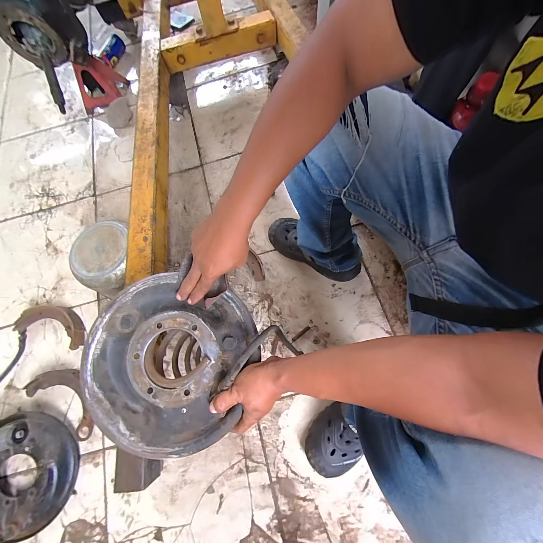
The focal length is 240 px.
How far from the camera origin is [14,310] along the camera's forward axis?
0.738 meters

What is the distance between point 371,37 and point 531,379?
11.76 inches

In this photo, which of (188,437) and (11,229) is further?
(11,229)

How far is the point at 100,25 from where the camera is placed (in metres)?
1.098

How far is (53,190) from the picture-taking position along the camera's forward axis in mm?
873

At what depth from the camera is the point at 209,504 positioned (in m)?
0.559

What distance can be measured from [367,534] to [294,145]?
780 millimetres

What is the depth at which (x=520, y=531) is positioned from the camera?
15.6cm

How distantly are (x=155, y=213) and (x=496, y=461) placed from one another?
0.718 metres

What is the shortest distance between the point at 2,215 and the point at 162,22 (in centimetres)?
89.9

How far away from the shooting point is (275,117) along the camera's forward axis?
26.7 centimetres

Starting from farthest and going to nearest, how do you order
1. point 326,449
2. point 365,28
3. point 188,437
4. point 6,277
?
point 6,277
point 326,449
point 188,437
point 365,28

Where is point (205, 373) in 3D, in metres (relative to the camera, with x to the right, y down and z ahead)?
(-0.104, 0.161, 0.379)

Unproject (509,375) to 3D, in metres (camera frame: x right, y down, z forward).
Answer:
(0.183, 0.080, 0.184)

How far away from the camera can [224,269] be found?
1.133 feet

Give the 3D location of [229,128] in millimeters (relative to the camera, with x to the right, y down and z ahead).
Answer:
(-157, -536, 898)

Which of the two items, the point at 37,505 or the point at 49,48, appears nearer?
the point at 37,505

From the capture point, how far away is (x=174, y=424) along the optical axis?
0.364 m

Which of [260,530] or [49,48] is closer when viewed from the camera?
[260,530]

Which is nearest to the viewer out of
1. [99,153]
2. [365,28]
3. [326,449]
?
[365,28]

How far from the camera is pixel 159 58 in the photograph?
78.1 cm

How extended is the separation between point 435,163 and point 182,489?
0.836m

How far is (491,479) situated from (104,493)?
802mm
